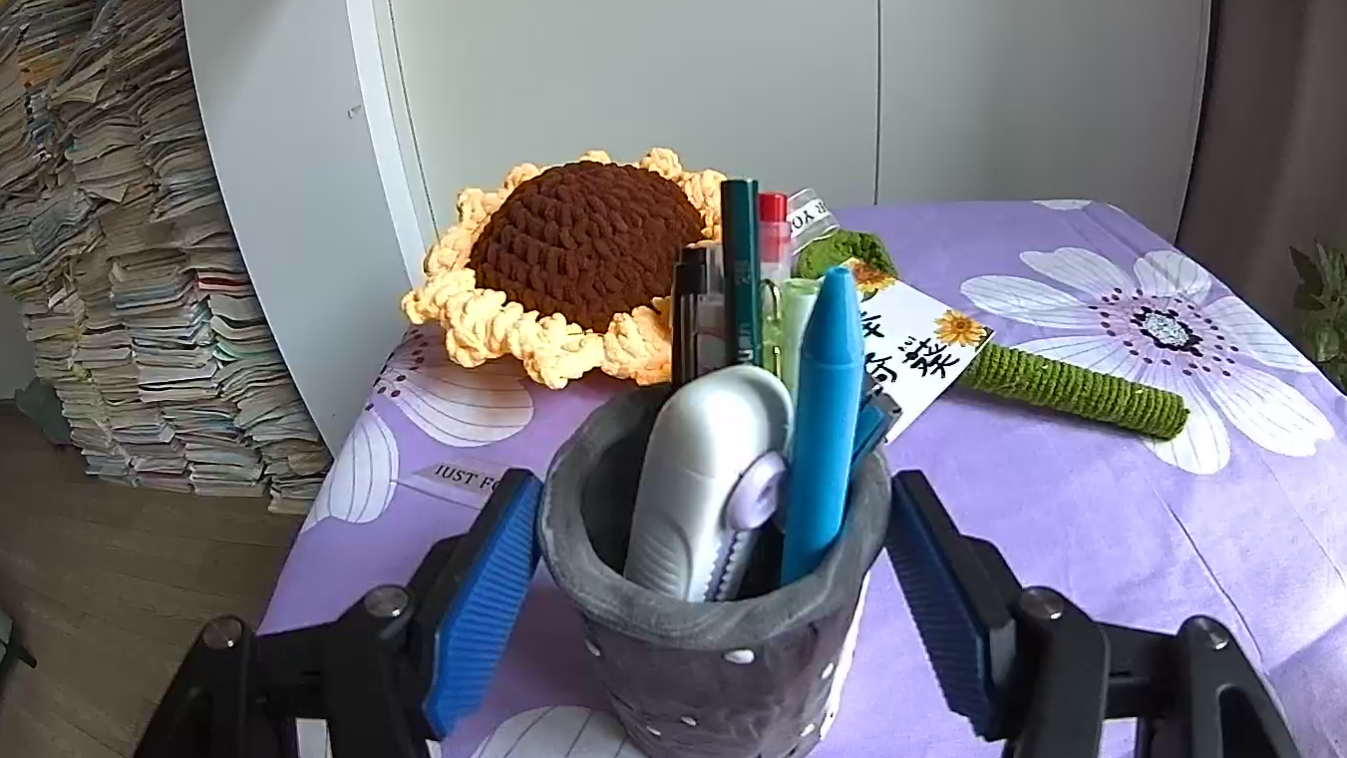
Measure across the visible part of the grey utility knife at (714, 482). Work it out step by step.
Real size ~ 2.4 cm
Edge pixels: (643, 467), (777, 496)
Size in pixels = sqrt((777 - 643)**2 + (496 - 467)**2) = 137 px
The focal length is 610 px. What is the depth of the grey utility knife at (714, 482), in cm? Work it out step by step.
Depth = focal length * real size / size in pixels = 610 * 2.4 / 137 = 10.7 cm
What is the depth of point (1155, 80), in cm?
64.4
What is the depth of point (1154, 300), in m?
0.342
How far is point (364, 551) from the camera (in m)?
0.211
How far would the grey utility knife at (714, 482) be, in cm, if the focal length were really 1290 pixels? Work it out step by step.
Depth = focal length * real size / size in pixels = 1290 * 2.4 / 137 = 22.6 cm
